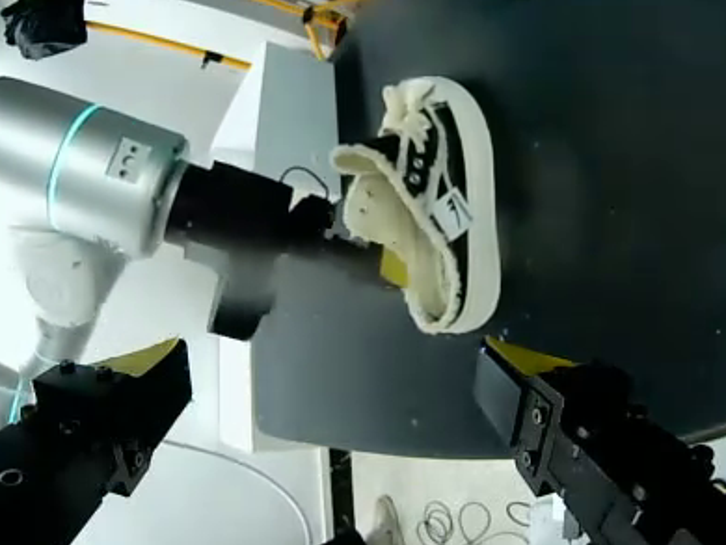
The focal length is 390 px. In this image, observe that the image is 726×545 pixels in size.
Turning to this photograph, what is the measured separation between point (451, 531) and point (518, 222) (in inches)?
54.17

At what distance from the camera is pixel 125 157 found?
0.685 ft

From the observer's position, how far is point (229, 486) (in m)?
1.455

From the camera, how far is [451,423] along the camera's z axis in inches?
13.88

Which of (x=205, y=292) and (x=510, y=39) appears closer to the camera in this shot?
(x=510, y=39)

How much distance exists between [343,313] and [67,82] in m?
1.981

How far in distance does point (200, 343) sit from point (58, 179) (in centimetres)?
151.1

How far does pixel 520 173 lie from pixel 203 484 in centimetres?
166.6

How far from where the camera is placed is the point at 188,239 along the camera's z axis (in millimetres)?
247

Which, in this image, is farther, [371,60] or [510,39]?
[371,60]

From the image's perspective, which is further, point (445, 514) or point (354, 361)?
point (445, 514)

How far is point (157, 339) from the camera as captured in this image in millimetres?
1469

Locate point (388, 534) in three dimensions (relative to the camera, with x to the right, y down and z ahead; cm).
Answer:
(13.2, 118.6, 147.3)

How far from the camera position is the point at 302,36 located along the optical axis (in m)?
2.088

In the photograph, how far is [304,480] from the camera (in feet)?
5.469

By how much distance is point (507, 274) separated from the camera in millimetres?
322

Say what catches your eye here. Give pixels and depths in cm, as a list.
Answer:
- shoe (479, 211): 33.1 cm

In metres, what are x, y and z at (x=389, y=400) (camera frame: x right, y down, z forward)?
(0.032, 0.147, 0.432)
